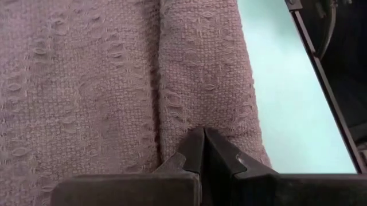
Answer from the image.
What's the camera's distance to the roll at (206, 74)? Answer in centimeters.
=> That's 10.3 cm.
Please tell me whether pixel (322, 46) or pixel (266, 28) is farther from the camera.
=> That's pixel (322, 46).
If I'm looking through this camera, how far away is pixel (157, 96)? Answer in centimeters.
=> Maybe 11.1 cm.
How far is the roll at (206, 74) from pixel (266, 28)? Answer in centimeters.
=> I'd say 9.8 cm.
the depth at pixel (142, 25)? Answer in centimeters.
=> Estimated at 11.6 cm.
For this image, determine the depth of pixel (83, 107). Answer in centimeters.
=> 10.0 cm, roughly.
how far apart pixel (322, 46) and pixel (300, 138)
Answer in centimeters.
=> I'd say 10.2 cm.
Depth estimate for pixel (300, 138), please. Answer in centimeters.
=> I'd estimate 15.6 cm.
